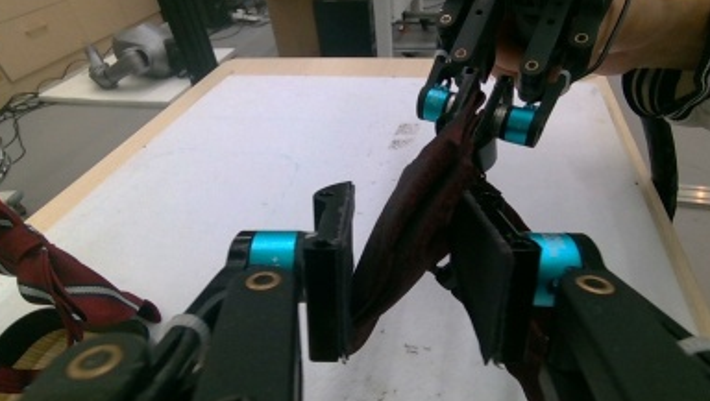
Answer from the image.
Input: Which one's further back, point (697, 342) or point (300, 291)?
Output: Point (300, 291)
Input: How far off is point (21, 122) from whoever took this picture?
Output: 81.9 inches
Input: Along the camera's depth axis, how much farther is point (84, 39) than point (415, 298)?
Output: 90.0 inches
